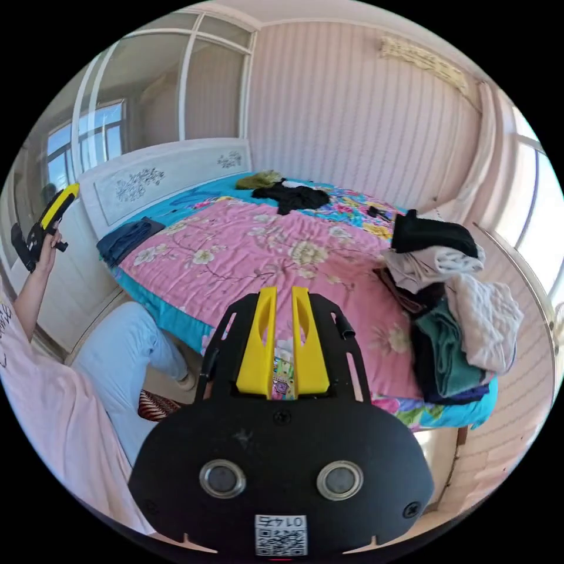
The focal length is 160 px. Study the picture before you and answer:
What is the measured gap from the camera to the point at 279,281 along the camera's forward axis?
55.3 centimetres

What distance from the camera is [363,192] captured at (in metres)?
1.653

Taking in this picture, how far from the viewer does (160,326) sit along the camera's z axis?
486 millimetres

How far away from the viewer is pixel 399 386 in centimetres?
32.2

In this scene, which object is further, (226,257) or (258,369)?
(226,257)

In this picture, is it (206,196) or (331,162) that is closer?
(206,196)

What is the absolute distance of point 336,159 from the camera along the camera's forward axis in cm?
152.6

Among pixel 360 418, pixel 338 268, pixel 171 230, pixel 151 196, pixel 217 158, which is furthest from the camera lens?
pixel 217 158

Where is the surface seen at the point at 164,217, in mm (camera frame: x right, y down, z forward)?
(-837, -495, 915)

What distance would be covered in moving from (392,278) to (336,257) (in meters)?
0.251

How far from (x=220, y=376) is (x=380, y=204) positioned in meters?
1.949

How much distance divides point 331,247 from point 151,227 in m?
1.004

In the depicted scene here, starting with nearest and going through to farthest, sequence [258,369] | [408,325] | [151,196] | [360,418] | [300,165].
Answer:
1. [360,418]
2. [258,369]
3. [408,325]
4. [151,196]
5. [300,165]

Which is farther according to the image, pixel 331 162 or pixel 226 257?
pixel 331 162

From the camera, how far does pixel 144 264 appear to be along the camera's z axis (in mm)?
567

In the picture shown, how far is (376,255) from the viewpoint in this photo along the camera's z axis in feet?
2.325

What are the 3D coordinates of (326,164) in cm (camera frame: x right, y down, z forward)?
(51.7, -148.8, 161.0)

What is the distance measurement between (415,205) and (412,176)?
0.359m

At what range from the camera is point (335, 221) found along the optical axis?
3.141ft

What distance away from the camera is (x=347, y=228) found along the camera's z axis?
0.878m

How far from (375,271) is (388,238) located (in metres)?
0.437

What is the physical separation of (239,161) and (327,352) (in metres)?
2.382

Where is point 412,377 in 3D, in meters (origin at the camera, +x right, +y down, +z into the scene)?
(0.354, 0.245, 0.329)
